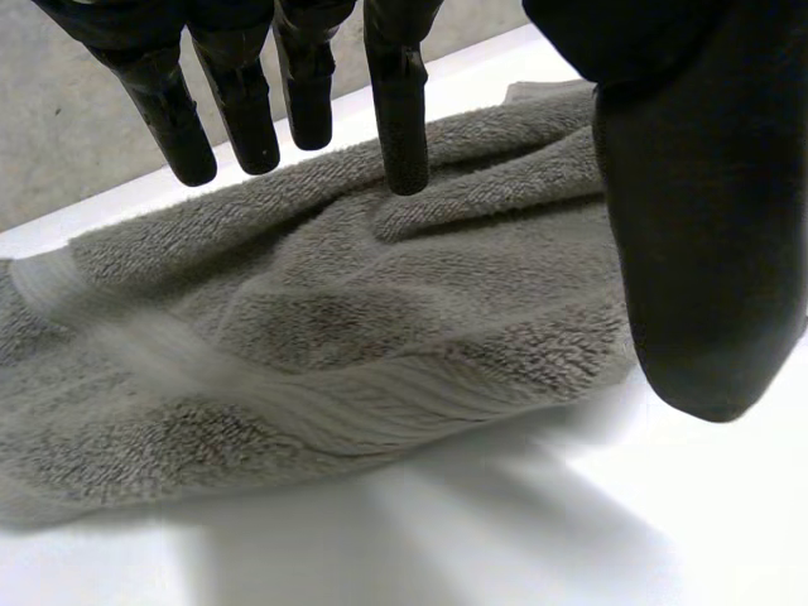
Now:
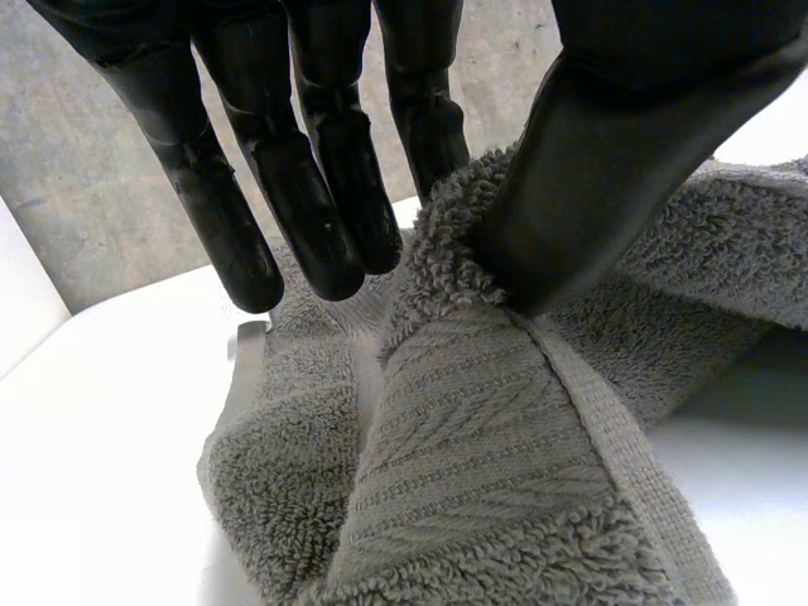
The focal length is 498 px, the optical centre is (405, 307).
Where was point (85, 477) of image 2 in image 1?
out of view
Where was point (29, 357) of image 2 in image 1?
out of view
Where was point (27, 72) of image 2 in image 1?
out of view
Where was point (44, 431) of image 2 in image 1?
out of view
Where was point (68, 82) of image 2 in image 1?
out of view
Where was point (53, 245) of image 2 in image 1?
out of view
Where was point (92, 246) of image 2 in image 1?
out of view
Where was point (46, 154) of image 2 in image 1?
out of view
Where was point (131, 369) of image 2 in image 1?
out of view
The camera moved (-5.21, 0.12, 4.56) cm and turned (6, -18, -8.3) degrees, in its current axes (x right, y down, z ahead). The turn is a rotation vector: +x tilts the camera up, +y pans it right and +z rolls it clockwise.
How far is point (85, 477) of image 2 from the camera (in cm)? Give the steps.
Same point in image 1: out of view, so can't triangulate
Depth ≈ 30.2 cm
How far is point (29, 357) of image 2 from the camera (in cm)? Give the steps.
Same point in image 1: out of view, so can't triangulate
Depth ≈ 48.3 cm
